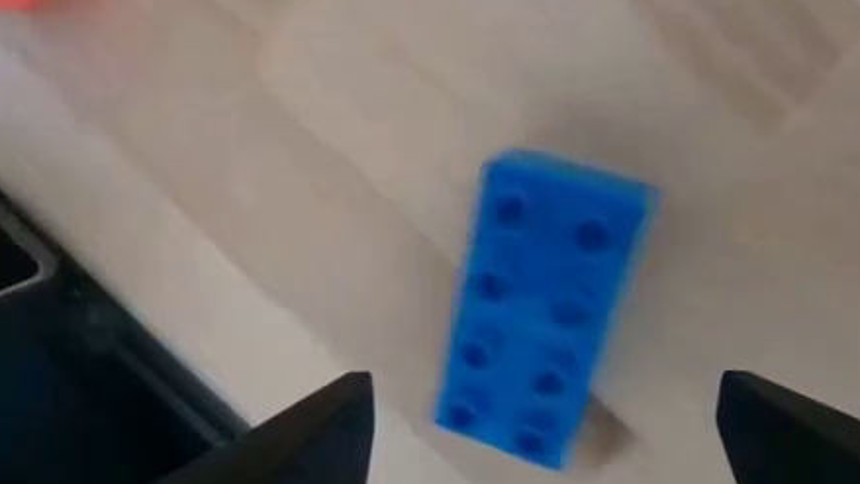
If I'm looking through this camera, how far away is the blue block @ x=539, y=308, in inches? roughly 5.0 in
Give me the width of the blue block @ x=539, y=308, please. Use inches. roughly 1.2 in
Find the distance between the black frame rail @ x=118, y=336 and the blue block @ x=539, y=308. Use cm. roughly 15.4 cm
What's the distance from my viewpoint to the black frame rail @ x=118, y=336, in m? roughly 0.207 m
